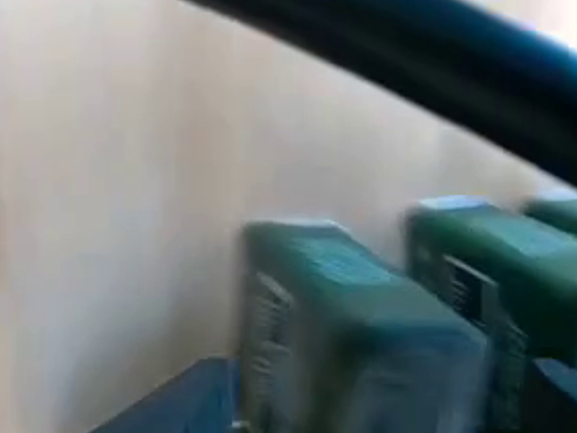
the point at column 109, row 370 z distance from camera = 19 cm
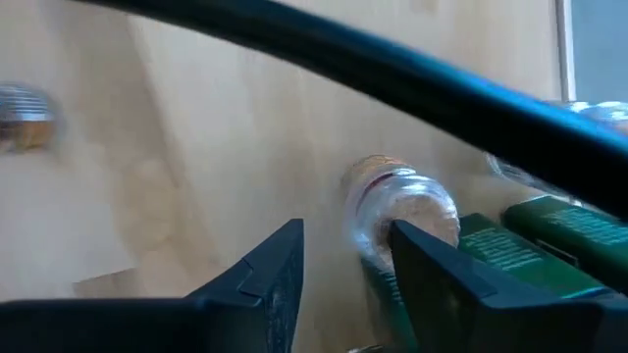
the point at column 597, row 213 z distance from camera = 14 cm
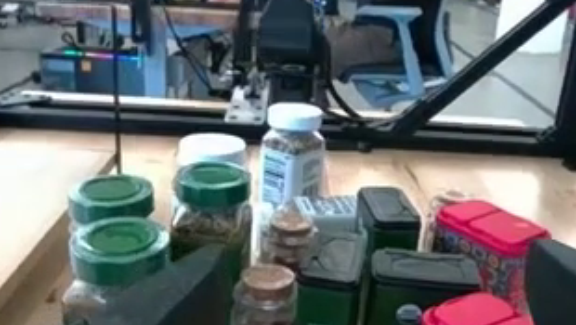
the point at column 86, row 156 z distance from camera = 56 cm
